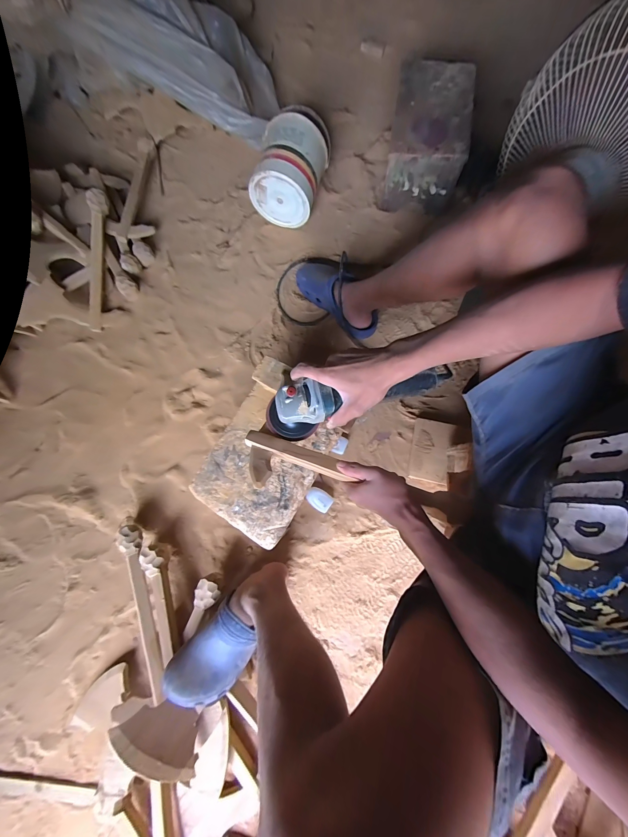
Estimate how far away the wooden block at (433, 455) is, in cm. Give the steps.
Edge pixels: (434, 421), (425, 490)
True span ≈ 17.3 cm
Span in the image = √((434 − 425)² + (490 − 421)²) = 70 px
Focal length ≈ 290 px
Depth = focal length × true span ÷ span in the image = 290 × 17.3 ÷ 70 = 71.7 cm
